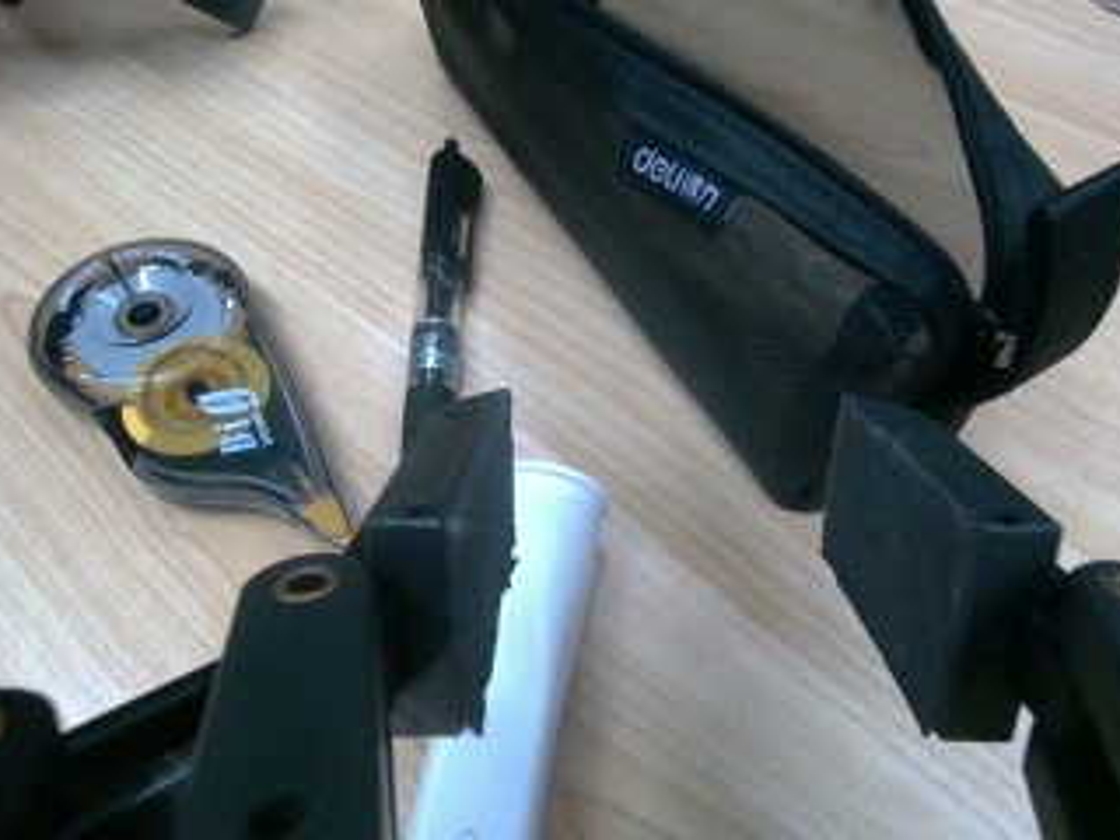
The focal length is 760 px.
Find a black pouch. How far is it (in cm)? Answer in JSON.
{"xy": [771, 152], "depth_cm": 13.0}
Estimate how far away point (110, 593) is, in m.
0.153
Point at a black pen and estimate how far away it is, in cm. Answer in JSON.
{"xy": [453, 201], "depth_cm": 21.0}
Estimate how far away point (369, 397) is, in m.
0.183
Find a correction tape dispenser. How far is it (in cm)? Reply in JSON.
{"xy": [152, 351], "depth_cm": 16.9}
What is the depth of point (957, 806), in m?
0.139
